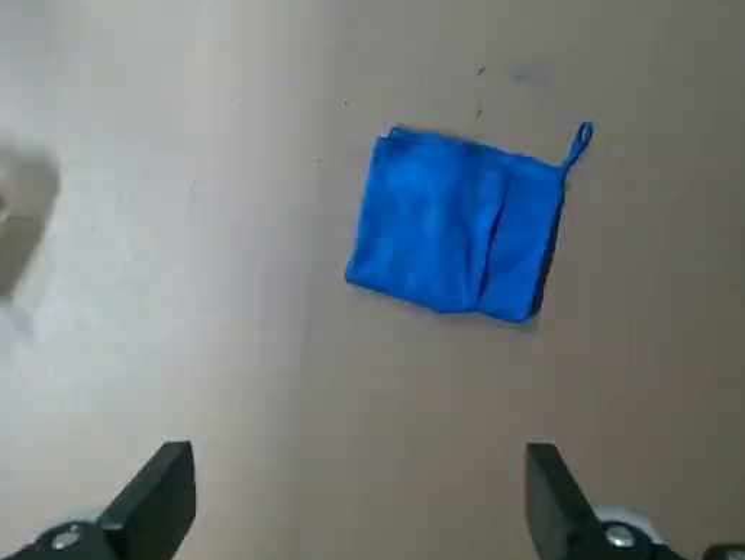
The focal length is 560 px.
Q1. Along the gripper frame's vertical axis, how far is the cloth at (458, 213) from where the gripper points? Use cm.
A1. Up by 4.8 centimetres.

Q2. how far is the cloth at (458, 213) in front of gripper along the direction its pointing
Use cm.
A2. 34.3 centimetres.

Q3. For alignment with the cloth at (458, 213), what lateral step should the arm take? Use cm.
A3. Right by 6.3 centimetres.

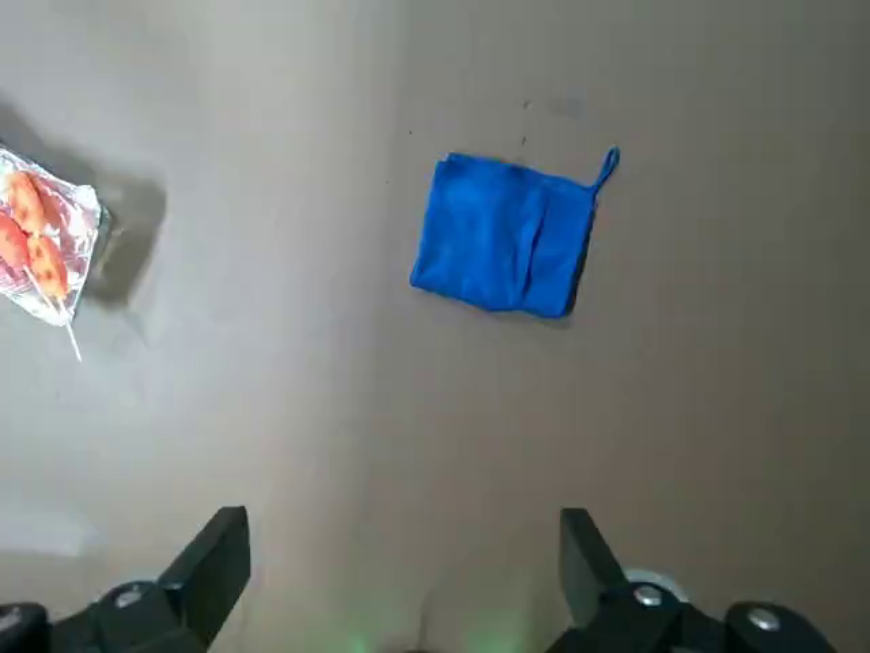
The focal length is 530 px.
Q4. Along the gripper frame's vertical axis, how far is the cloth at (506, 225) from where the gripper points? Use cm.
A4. Up by 11.6 centimetres.

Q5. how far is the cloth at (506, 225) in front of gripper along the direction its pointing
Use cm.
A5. 40.8 centimetres.

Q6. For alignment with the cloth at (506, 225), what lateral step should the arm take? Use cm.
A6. Right by 7.9 centimetres.

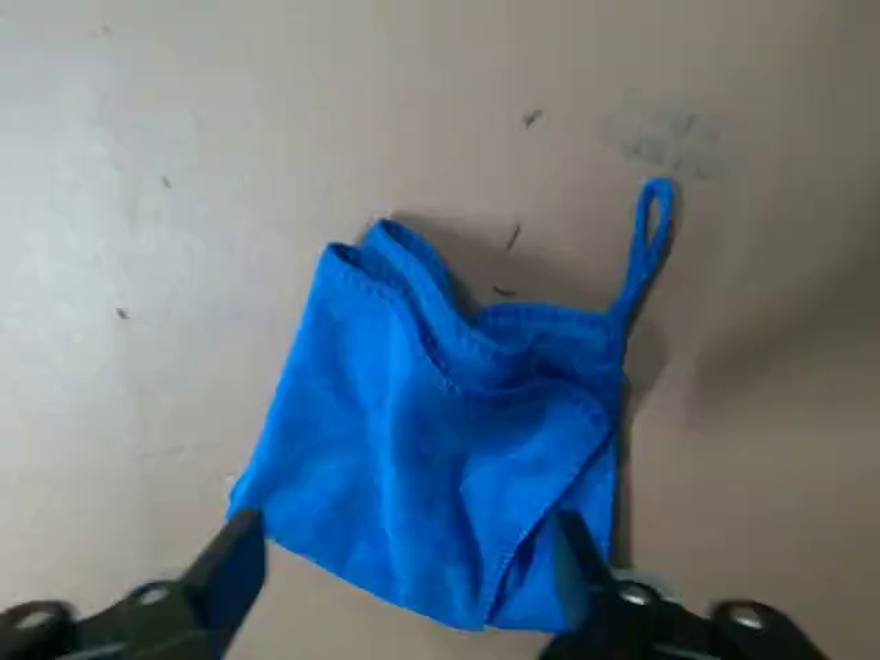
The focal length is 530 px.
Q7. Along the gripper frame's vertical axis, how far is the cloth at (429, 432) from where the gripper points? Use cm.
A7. Up by 1.6 centimetres.

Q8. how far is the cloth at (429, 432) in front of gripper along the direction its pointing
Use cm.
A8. 3.4 centimetres.

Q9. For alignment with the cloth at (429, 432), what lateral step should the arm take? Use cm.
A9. Right by 0.4 centimetres.

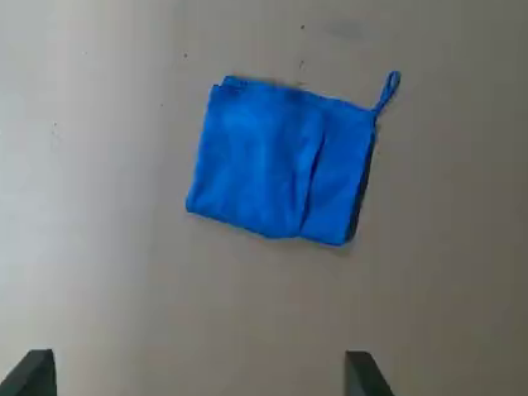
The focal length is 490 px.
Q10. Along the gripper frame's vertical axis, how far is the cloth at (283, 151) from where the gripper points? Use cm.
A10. Up by 4.8 centimetres.

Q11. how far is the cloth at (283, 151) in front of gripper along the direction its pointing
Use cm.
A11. 34.4 centimetres.

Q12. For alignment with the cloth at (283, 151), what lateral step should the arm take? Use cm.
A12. Right by 6.1 centimetres.

